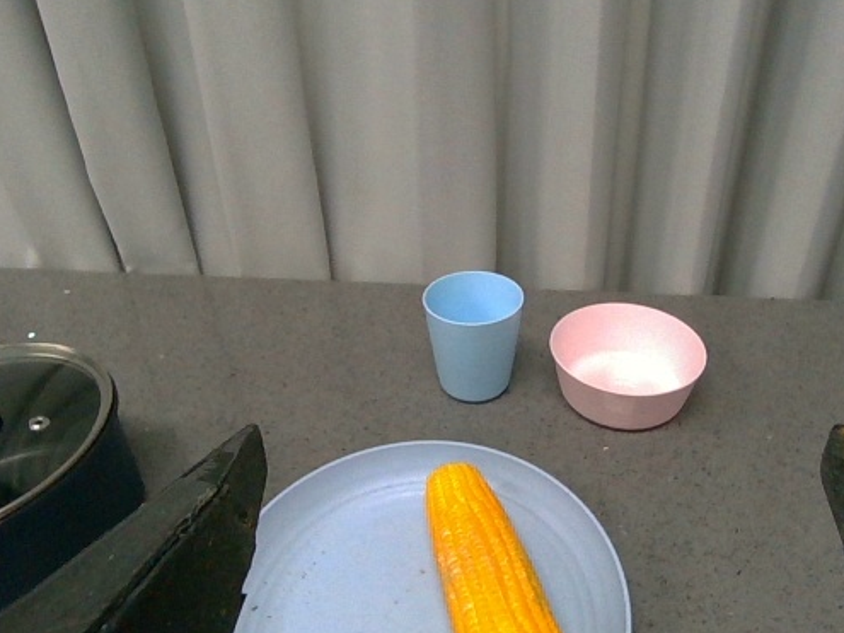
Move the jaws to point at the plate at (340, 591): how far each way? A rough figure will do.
0.09 metres to the left, then 0.28 metres down
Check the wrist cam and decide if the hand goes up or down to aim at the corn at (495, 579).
down
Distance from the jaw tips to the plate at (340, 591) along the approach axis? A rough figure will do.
around 0.18 metres
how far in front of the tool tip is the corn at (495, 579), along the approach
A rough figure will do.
around 0.15 metres
